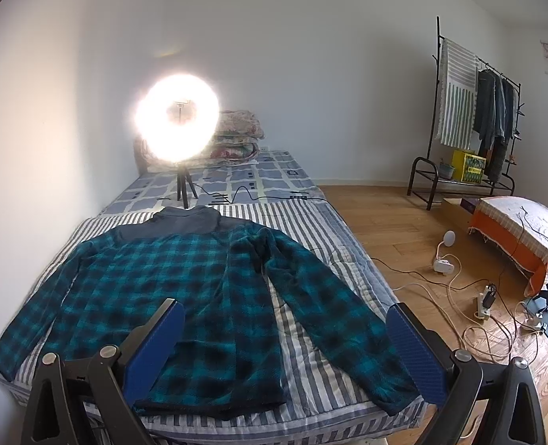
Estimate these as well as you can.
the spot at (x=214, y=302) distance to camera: 44 cm
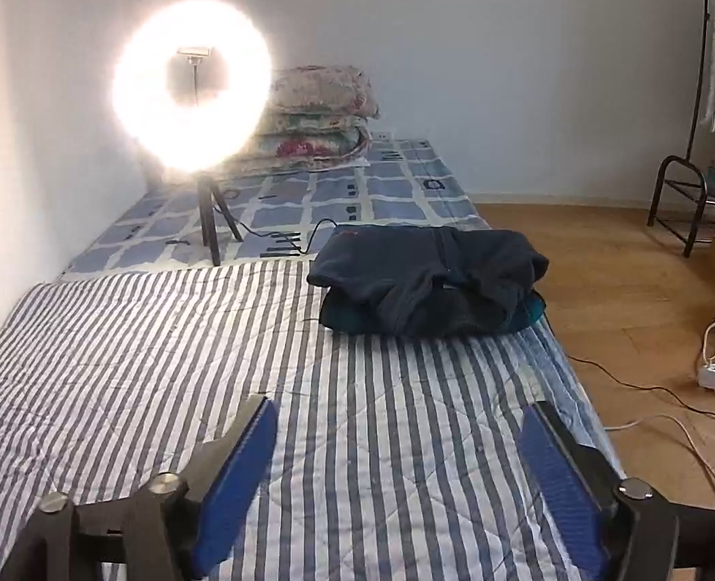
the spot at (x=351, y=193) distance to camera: 112 cm
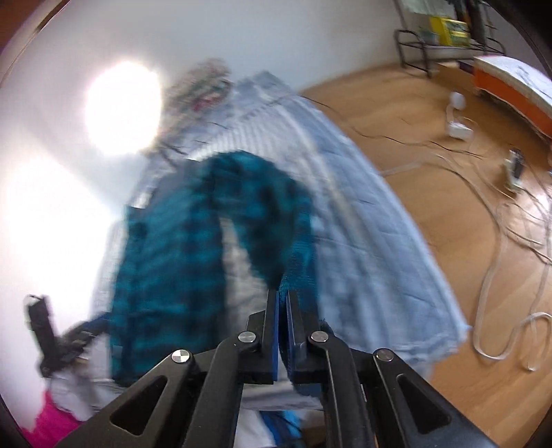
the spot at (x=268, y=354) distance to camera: 7 cm
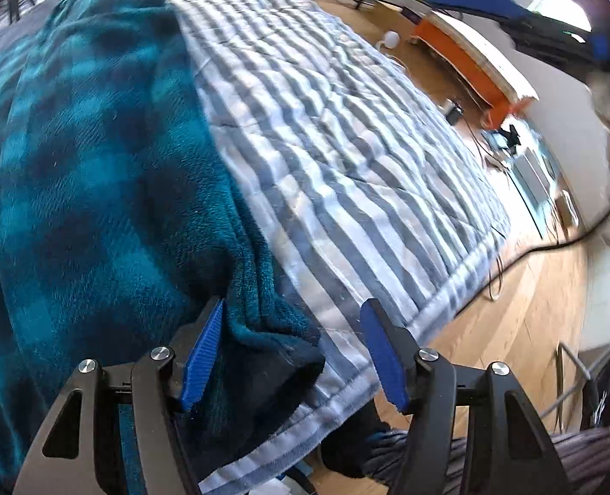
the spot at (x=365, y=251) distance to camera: 15 cm
